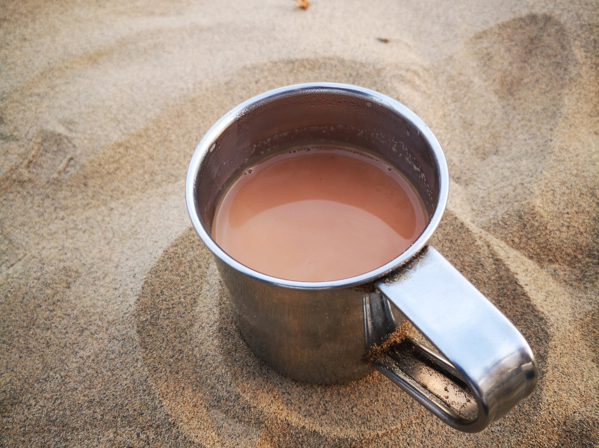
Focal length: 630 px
I want to know how far the metal mug located at (375, 296) is from the camera. Round it.
7 in.
Camera distance of the mug handle located at (460, 343)? Round it.
6 in.
What is the Euclidean distance between the creamy brown liquid located at (319, 214) and the mug handle located at (460, 343)? Round it.
4 in.
How far is the point at (398, 89) away from the metal mug located at (375, 296)? Round it.
6 in.
